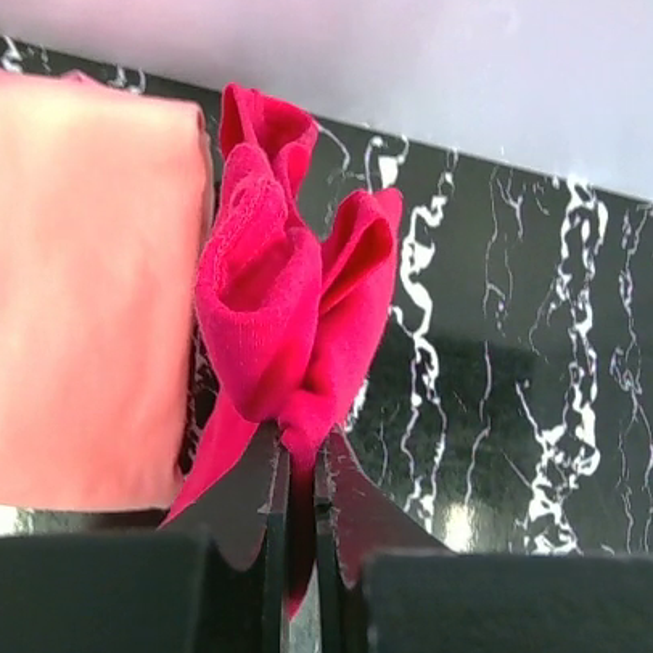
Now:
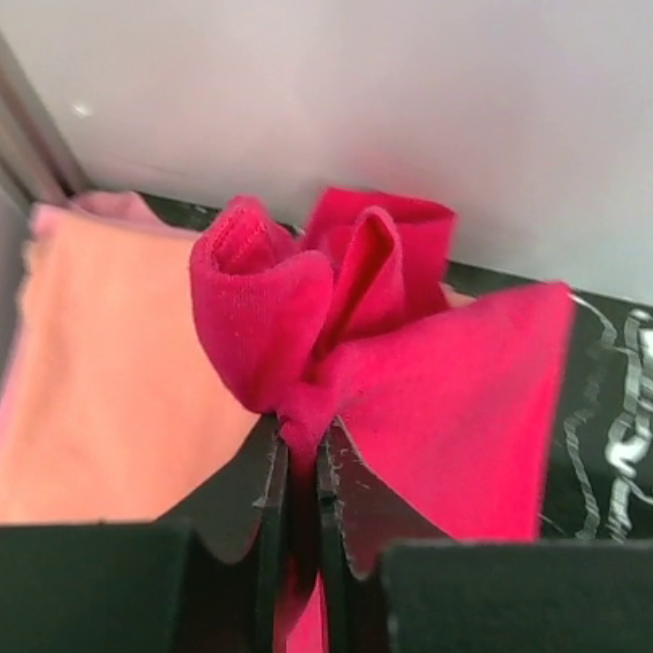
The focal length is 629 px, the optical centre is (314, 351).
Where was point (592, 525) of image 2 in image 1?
hidden
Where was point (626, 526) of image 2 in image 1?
hidden
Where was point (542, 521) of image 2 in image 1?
hidden
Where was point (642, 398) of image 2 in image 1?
hidden
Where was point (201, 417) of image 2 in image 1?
out of view
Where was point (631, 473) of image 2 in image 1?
hidden
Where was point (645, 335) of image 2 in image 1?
[379, 161]
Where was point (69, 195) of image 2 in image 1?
out of view
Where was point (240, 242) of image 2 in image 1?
moved
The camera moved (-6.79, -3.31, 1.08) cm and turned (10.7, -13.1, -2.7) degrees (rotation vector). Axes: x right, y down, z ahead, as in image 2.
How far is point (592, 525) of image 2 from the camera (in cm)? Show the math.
Same point in image 1: hidden, so can't triangulate
Depth by eye ~ 37.0 cm
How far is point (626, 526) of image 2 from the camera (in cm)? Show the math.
Same point in image 1: hidden, so can't triangulate
Depth by eye ~ 37.2 cm
